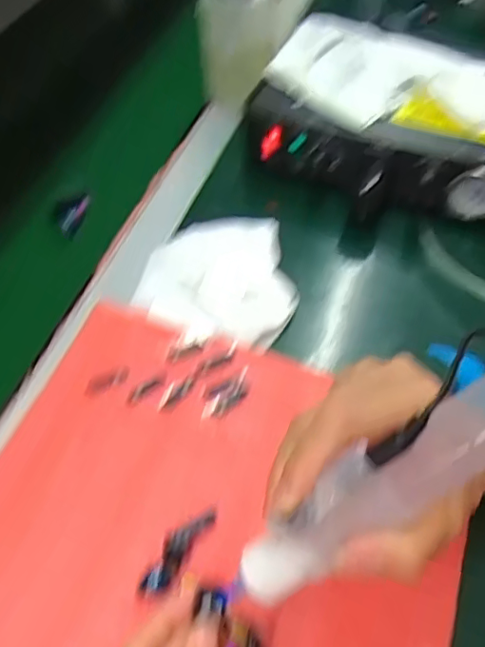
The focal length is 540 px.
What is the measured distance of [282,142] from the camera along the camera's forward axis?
44.7 cm

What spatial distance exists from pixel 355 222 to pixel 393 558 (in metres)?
0.321

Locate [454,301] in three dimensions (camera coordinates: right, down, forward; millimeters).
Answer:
(150, -16, 386)

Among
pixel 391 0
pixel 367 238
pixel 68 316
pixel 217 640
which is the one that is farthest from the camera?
pixel 391 0

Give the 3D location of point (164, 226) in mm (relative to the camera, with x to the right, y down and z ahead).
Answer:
(-60, -74, 421)

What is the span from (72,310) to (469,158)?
31.5 cm

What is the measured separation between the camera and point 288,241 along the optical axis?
0.452 m

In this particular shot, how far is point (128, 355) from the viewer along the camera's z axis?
1.177 feet

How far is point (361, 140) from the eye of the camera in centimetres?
42.2

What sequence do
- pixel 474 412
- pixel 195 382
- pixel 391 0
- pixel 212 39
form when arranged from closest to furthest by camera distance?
pixel 474 412 < pixel 195 382 < pixel 212 39 < pixel 391 0

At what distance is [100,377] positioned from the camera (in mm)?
351

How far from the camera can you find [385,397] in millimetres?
208

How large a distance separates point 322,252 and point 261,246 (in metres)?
0.068

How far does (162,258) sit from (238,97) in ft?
0.844

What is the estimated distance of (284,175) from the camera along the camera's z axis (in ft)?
1.528

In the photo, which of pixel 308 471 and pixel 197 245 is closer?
pixel 308 471

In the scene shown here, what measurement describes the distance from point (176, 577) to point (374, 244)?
29.7 cm

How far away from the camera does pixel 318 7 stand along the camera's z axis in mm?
649

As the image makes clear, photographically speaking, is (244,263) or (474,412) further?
(244,263)

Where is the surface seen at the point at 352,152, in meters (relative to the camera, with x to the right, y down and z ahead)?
(0.086, -0.134, 0.431)

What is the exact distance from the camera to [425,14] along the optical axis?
60.8 centimetres

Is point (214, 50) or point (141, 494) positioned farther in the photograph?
point (214, 50)

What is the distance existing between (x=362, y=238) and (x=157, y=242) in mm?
171
